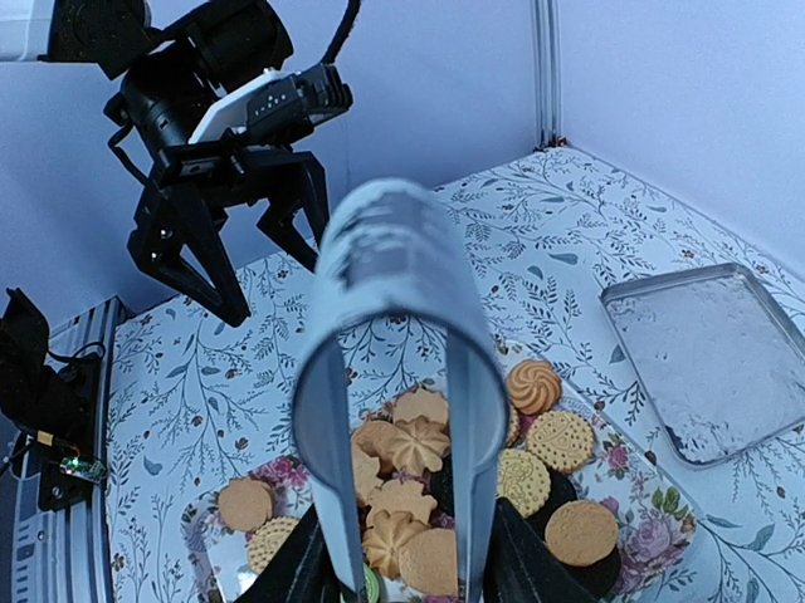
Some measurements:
<question>If this image were split down the middle into two tiles, which tile would hold the golden cookie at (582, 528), right or left?</question>
<answer>right</answer>
<question>Suppose you stand behind the camera facing the same way. Which shoulder, left or right, is the golden cookie closer to?</question>
<answer>right</answer>
